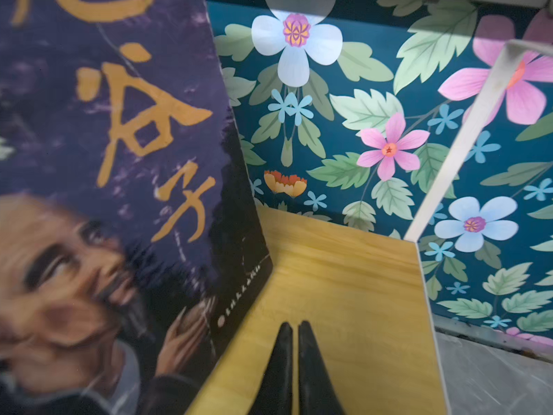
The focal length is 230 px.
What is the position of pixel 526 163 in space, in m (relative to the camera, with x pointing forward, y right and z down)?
(0.223, 0.260, -0.043)

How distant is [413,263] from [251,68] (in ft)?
0.792

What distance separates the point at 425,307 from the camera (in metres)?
0.169

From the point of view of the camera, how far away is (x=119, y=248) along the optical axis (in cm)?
8.9

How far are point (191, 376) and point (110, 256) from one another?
0.257ft

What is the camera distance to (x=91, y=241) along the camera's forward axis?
0.268ft

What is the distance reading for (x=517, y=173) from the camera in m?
0.232

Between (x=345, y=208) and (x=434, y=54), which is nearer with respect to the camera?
(x=434, y=54)

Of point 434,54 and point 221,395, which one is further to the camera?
point 434,54

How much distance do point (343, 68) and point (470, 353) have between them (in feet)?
1.374

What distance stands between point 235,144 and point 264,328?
0.111m

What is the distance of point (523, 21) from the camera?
164 mm

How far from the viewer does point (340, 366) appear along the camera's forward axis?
14.3 cm

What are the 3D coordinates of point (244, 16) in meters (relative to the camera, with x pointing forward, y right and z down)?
(0.222, -0.030, -0.172)

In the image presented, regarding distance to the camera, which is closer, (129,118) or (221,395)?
(221,395)

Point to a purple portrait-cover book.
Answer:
(89, 172)

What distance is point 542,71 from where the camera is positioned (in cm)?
17.8

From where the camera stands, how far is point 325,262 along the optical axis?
194mm
